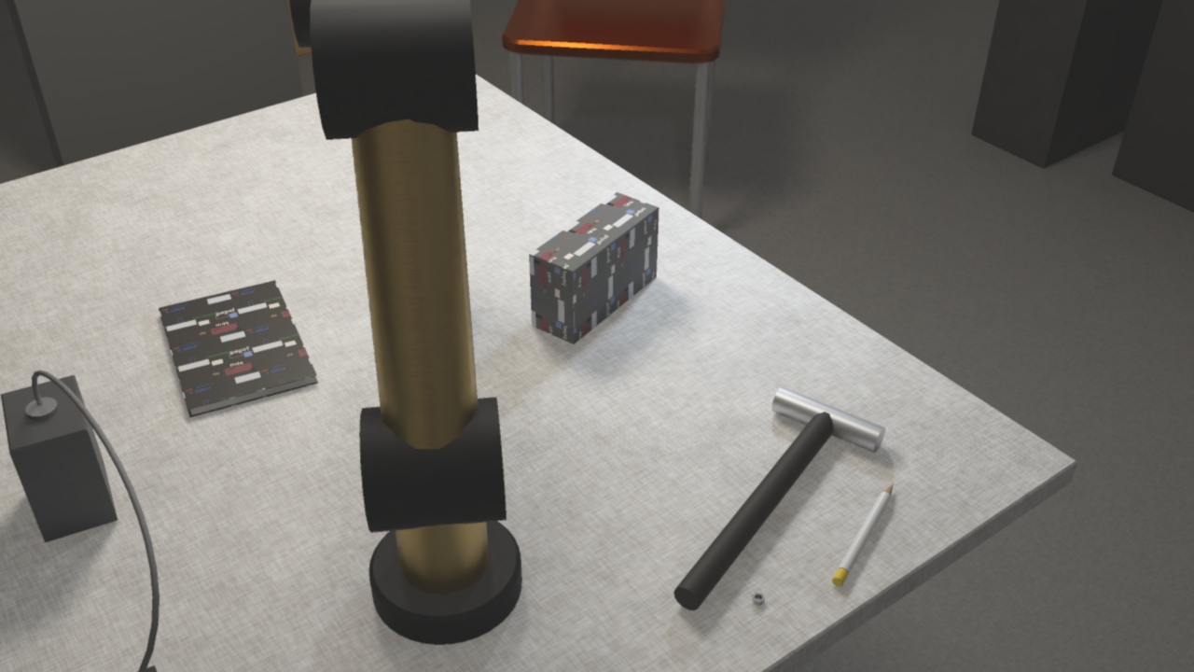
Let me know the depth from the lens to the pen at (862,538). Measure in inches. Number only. 41.9
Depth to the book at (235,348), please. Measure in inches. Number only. 50.4
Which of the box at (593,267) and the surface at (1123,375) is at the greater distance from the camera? surface at (1123,375)
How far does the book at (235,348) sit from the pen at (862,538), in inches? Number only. 26.7
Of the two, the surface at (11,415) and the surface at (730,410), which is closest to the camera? surface at (11,415)
